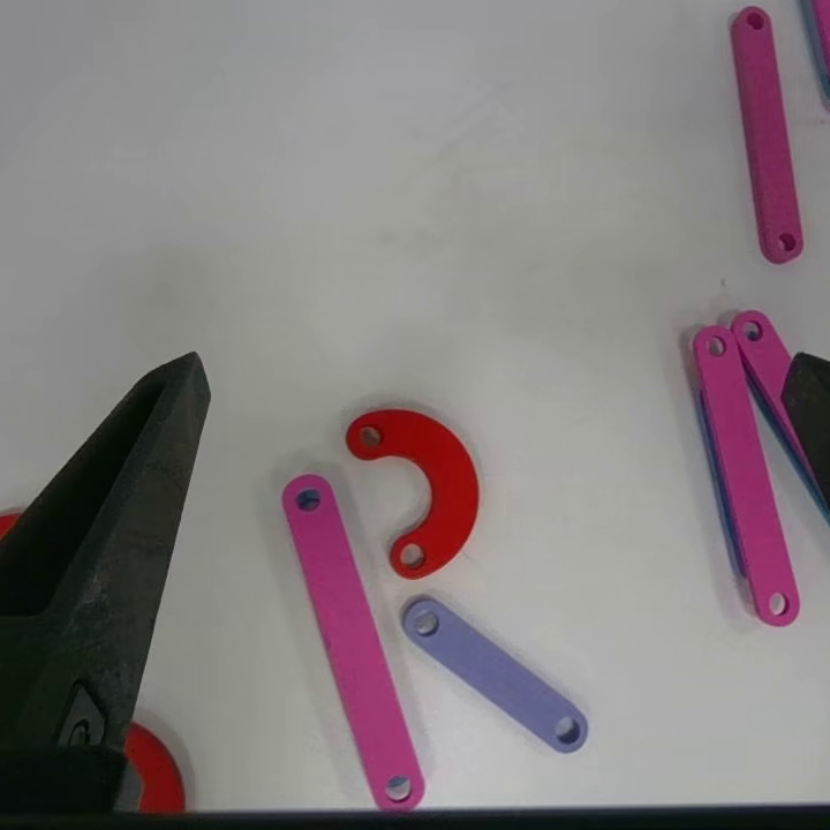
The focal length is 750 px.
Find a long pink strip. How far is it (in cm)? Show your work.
Location: (755, 528)
Edge pixels: (707, 328), (779, 625)
Size in pixels = √((779 − 707)² + (625 − 328)²) = 306 px
True size ≈ 12.9 cm
Depth = focal length × true size ÷ size in pixels = 750 × 12.9 ÷ 306 = 31.6 cm
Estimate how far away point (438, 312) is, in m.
0.315
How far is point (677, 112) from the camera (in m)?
0.351
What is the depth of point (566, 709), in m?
0.295
